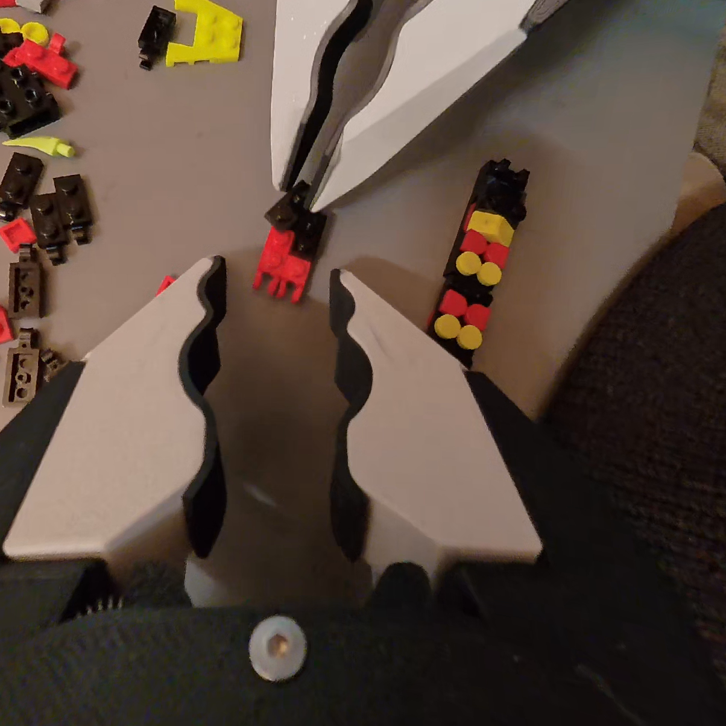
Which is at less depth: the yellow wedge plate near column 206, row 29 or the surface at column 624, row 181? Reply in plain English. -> Depth-wise, of the yellow wedge plate near column 206, row 29 and the surface at column 624, row 181, the nearer is the yellow wedge plate near column 206, row 29.
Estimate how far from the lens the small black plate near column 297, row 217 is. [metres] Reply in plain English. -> The small black plate near column 297, row 217 sits 0.151m from the camera.
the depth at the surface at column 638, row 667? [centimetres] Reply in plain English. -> The surface at column 638, row 667 lies at roughly 6.1cm from the camera.
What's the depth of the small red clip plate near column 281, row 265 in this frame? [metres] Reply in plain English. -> The depth of the small red clip plate near column 281, row 265 is 0.148m.
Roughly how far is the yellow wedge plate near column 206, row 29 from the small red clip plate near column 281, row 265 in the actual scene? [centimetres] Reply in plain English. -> The distance separating the yellow wedge plate near column 206, row 29 and the small red clip plate near column 281, row 265 is roughly 9.0cm.
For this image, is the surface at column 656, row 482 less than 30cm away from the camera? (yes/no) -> Yes.
